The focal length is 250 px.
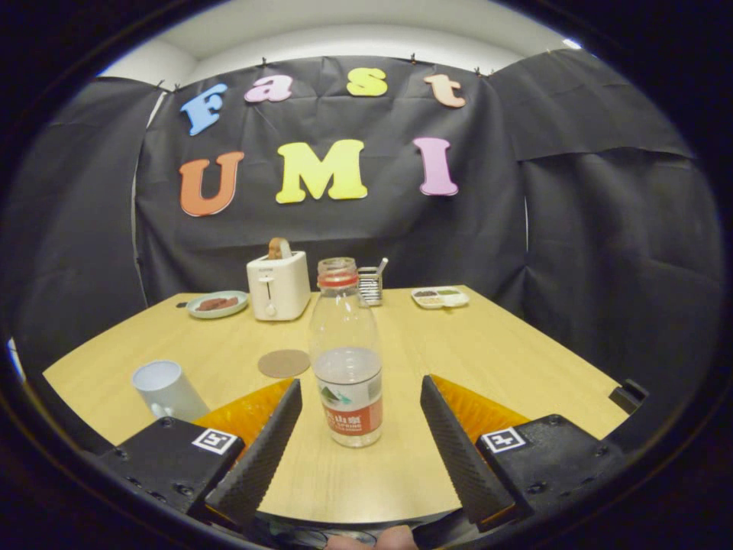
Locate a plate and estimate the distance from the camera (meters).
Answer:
[217, 303], 0.624 meters

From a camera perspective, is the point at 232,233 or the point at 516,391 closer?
the point at 516,391

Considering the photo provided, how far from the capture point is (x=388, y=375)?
34.2cm

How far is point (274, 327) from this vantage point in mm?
507

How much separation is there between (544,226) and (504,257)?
0.770ft

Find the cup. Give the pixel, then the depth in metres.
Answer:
(166, 388), 0.164 metres

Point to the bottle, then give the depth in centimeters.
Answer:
(347,353), 17.4 centimeters

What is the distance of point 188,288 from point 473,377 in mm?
1083

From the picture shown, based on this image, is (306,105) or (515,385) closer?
(515,385)

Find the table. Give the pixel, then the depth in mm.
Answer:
[513,359], 346 mm

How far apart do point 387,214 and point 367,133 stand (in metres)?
0.401

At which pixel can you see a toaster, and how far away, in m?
(277, 285), 0.525 m

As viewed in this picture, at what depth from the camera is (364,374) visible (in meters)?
0.179

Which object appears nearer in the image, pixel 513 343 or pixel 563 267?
pixel 513 343

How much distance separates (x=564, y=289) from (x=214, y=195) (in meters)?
1.428

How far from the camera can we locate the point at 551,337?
781 mm

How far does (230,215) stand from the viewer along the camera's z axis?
0.836 meters

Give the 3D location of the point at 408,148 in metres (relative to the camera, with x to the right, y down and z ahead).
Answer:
(0.163, -0.552, 0.833)

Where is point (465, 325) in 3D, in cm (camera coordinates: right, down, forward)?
(21.0, 11.9, 49.2)

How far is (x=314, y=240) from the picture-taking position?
0.843 m

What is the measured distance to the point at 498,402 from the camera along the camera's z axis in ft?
0.837

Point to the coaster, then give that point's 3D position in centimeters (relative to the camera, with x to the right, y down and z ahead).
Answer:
[283,363], at (-13.4, 16.3, 36.7)

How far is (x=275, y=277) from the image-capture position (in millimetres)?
521
